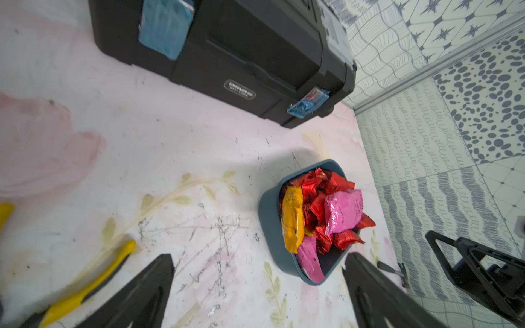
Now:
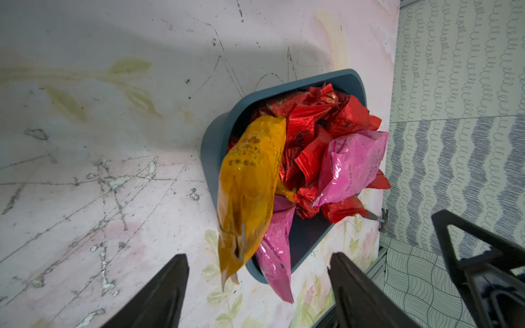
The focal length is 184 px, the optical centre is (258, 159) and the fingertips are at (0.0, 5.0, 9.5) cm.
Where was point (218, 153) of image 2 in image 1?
[275, 204]
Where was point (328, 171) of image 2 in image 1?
[328, 212]
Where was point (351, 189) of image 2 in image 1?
[345, 222]
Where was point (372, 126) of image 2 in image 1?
[350, 187]
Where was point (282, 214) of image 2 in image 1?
[308, 237]
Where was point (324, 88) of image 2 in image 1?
[317, 170]
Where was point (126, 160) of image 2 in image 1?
[228, 216]
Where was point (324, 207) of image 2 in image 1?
[334, 240]
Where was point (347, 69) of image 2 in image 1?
[327, 159]
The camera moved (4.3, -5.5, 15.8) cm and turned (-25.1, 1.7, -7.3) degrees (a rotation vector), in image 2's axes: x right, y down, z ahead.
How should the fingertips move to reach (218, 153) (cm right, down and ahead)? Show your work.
In image 1: (275, 204)
Lens distortion: small
Corrected for the turn = (275, 204) rotated by (25.1, -1.7, 7.3) degrees = (269, 124)
Disparity in x = 269 - 218 = 51 px
Pixels from centre = 269 - 258 = 11 px
Depth = (focal length * move right - pixels from centre * move ahead) / disparity = (184 * 4.3 - 11 * 15.8) / 51 = (791.2 - 173.8) / 51 = 617.4 / 51 = 12.1 cm
Right of the camera = (x - centre x) * depth / focal length = (218 - 258) * 12.1 / 184 = -2.6 cm
Down from the camera = (y - centre y) * depth / focal length = (153 - 159) * 12.1 / 184 = -0.4 cm
Offset = (right, down, depth) - fingertips = (-2.6, -0.4, 12.1) - (0.0, 5.0, 9.5) = (-2.6, -5.4, 2.6) cm
Between the fingers? no
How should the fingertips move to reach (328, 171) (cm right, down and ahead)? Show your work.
In image 1: (328, 212)
Lens distortion: small, but non-square pixels can throw off triangulation
Estimated depth: about 16.5 cm
Right of the camera = (x - centre x) * depth / focal length = (328 - 258) * 16.5 / 184 = 6.3 cm
Down from the camera = (y - centre y) * depth / focal length = (171 - 159) * 16.5 / 184 = 1.1 cm
Offset = (right, down, depth) - fingertips = (6.3, 1.1, 16.5) - (0.0, 5.0, 9.5) = (6.3, -3.9, 7.0) cm
Between the fingers? no
